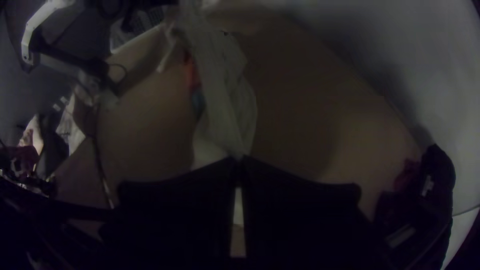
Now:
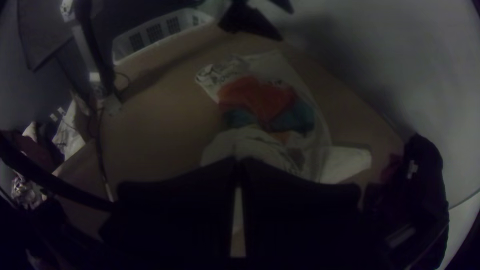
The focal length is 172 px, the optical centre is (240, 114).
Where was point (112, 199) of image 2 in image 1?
[112, 203]
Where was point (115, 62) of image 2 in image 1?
[112, 51]
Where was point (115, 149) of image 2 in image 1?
[112, 149]
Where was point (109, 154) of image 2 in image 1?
[106, 155]
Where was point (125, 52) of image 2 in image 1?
[124, 38]
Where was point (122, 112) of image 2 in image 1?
[119, 107]
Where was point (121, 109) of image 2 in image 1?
[117, 104]
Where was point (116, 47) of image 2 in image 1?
[115, 33]
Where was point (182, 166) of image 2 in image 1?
[182, 170]
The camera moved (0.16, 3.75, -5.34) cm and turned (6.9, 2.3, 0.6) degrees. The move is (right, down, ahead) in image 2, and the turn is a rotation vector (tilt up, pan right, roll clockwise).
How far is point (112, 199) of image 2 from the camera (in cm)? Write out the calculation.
In image 1: (112, 203)
Lens distortion: too large to triangulate
Estimated depth: about 28.8 cm
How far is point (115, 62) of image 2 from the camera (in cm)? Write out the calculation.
In image 1: (112, 51)
Lens distortion: too large to triangulate
Estimated depth: about 61.1 cm
